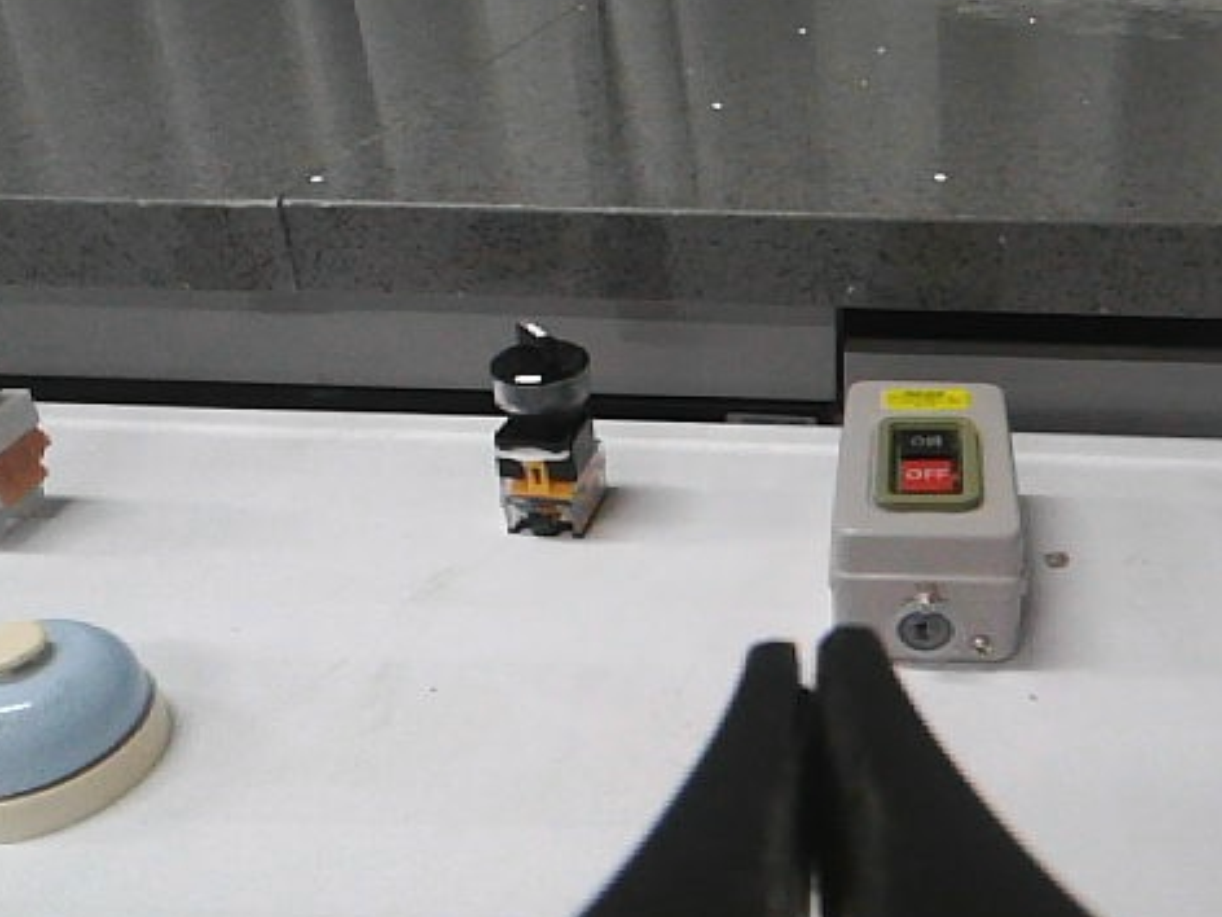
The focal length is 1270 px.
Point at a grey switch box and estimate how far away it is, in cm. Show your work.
Position in the image: (928, 568)
Opposite edges: (832, 521), (1021, 521)
Apparent size = 1021 - 832 = 189 px
Physical size ~ 5.6 cm
Distance = focal length * physical size / apparent size = 1270 * 5.6 / 189 = 37.6 cm
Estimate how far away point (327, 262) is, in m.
0.518
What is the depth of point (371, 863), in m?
0.331
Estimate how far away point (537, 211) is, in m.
0.500
